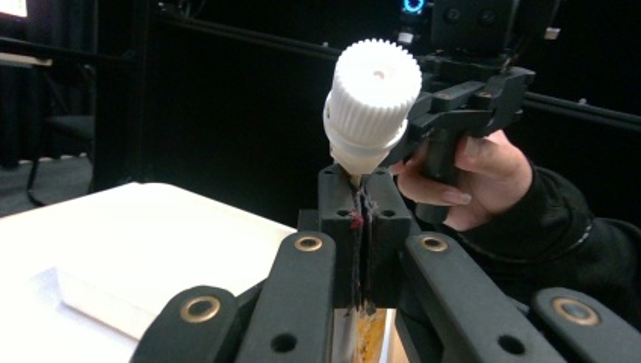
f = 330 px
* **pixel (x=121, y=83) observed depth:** 48.6 inches
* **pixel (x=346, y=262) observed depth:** 3.2 inches
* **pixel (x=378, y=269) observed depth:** 3.1 inches
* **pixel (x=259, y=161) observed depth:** 42.0 inches
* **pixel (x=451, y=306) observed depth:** 2.0 inches
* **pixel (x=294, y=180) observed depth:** 40.9 inches
